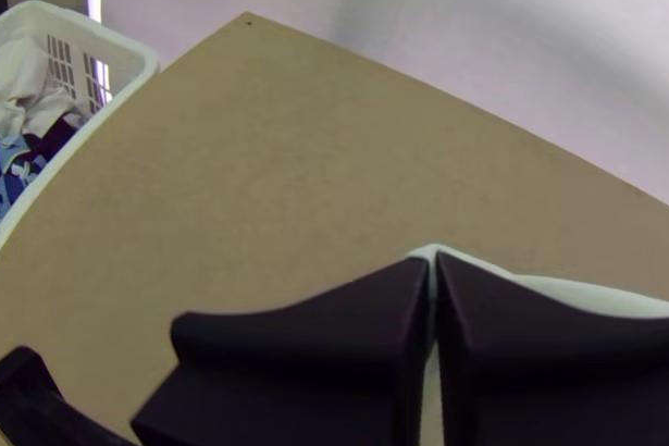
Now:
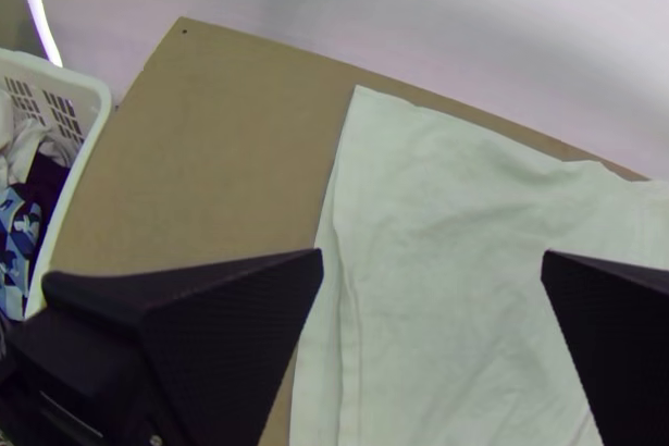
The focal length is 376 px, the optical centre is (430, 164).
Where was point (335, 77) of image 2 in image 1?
[404, 93]
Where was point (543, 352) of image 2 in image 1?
hidden
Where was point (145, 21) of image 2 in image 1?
[204, 22]
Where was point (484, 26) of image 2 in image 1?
[561, 54]
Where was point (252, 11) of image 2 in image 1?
[322, 21]
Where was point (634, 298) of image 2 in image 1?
on the gripper
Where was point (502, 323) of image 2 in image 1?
hidden
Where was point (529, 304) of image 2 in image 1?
hidden
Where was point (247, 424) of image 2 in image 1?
on the gripper
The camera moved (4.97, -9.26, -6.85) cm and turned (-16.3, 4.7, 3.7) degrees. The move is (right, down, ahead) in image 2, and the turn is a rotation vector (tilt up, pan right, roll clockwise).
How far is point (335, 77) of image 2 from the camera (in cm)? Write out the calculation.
In image 1: (404, 93)
Lens distortion: small
With the camera's turn undone = (404, 93) rotated by (16.3, -4.7, -3.7) degrees = (359, -26)
Shift in y = -26 - 77 = -103 px
Pixels from centre = -26 - 164 = -190 px
Depth = (focal length * move down - pixels from centre * move ahead) / shift = (376 * (-9.26) - (-190) * (-6.85)) / (-103) = (-3481.76 - 1301.5) / (-103) = -4783.26 / (-103) = 46.4 cm
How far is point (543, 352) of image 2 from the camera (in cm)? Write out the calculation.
In image 1: hidden, so can't triangulate
Estimated depth ~ 38.4 cm
